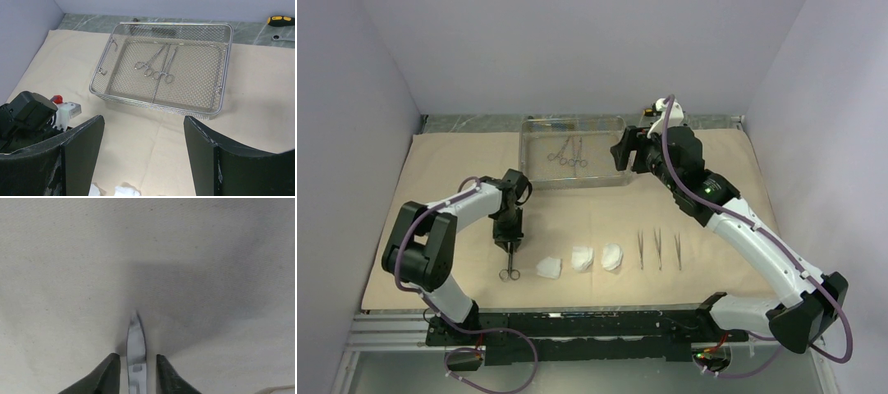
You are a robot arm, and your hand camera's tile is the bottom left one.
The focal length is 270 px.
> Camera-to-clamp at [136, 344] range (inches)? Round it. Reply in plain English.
The camera is 6 inches from the clamp at [136, 344].
